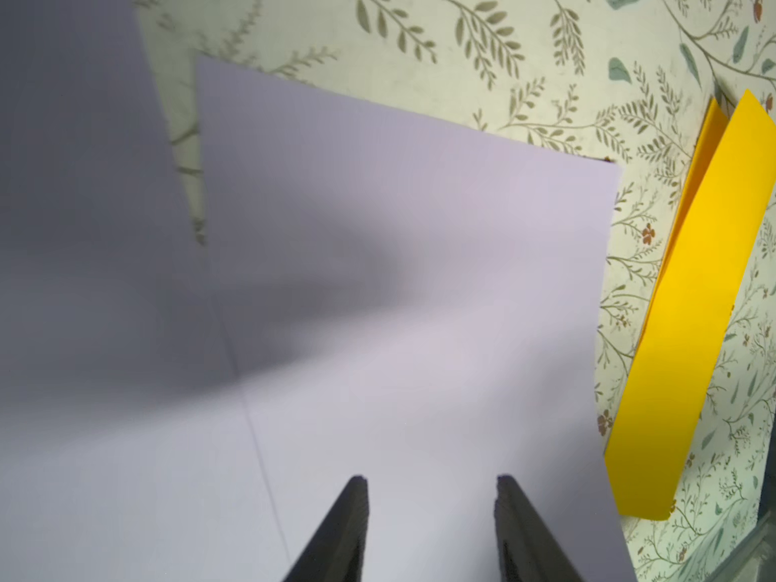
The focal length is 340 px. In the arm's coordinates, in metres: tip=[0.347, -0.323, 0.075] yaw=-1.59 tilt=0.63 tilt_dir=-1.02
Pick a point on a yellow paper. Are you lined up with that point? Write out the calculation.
Yellow paper: at (715, 227)
Where the gripper would land if it went straight down: (358, 410)
Gap right in the image ≈ 0.277 m
Gap up in the image ≈ 0.076 m
Image right, in the arm's axes = (cos(yaw), sin(yaw)) = (cos(-1.59), sin(-1.59)) = (-0.019, -1.000)
Image up, in the arm's axes = (-sin(yaw), cos(yaw)) = (1.000, -0.019)
Move = gap right × image right + gap up × image up = 0.277 × (-0.019, -1.000) + 0.076 × (1.000, -0.019) = (0.071, -0.278) m
Goal = tip + move = (0.347, -0.323) + (0.071, -0.278) = (0.418, -0.601) m
Length of the move = √(0.071² + (-0.278)²) = 0.287 m
Lined up (within 0.02 m)? 0.287 ≥ 0.02, so no
